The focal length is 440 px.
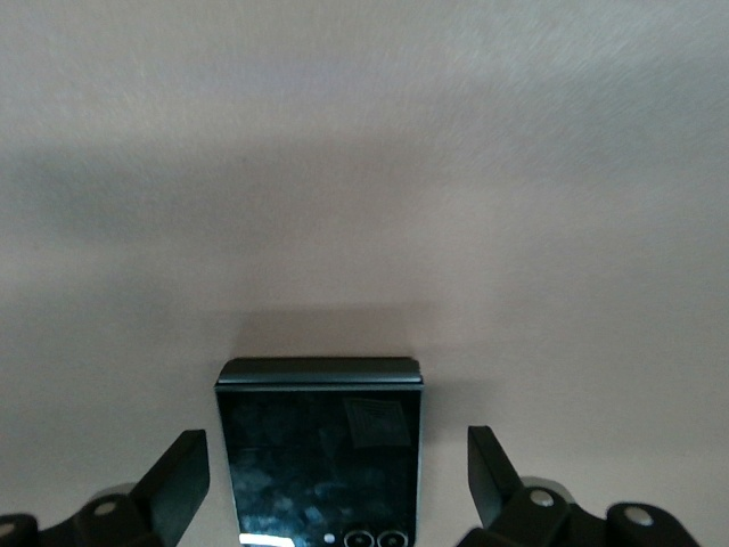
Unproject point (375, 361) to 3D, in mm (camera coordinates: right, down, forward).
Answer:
(3, 31, 158)

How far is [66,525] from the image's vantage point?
103 millimetres

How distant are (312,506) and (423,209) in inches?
4.56

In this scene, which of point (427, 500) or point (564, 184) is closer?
point (564, 184)

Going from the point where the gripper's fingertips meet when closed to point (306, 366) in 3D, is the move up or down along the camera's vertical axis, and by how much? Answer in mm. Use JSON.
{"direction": "up", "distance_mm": 28}

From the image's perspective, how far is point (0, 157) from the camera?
0.139 meters

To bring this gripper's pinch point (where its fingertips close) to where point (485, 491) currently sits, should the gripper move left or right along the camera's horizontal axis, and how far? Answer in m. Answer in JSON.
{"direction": "right", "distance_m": 0.045}

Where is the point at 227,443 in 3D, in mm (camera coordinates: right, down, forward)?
(-49, 59, 153)

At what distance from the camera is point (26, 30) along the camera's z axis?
12.7cm

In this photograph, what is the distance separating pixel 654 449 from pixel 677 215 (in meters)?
0.096

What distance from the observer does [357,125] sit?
13.6cm

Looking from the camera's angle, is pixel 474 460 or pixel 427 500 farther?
pixel 427 500

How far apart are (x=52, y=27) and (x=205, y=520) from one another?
0.187 m

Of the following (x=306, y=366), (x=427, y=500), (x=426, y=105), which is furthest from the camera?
(x=427, y=500)

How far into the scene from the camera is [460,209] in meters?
0.144

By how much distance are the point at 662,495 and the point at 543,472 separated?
0.172ft

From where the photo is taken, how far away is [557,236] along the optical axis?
0.147m

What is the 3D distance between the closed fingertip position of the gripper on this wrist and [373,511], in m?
0.032

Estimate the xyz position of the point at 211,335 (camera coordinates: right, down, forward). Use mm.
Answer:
(-56, 22, 159)

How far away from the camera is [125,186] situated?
14.2 centimetres

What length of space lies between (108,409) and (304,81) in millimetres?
142

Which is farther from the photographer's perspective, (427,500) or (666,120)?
(427,500)

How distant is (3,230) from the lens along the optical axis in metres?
0.147

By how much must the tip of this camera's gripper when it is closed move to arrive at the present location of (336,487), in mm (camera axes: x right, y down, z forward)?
(0, 18, -3)

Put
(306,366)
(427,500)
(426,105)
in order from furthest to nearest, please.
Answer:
(427,500) > (306,366) > (426,105)

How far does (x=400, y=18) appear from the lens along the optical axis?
126 mm

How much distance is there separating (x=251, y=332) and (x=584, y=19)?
0.475 feet
